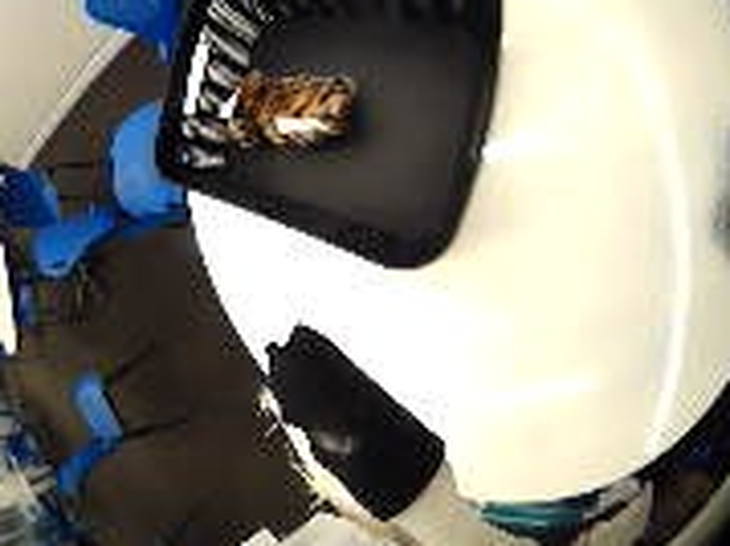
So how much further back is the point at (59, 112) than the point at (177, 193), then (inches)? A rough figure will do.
26
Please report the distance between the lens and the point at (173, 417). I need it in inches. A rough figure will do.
66
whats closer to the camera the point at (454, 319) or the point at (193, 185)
point at (193, 185)
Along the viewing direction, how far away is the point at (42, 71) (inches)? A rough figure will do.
41
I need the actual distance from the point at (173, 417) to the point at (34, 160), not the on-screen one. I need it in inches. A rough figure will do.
128
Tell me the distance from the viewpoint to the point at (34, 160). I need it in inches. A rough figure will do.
74
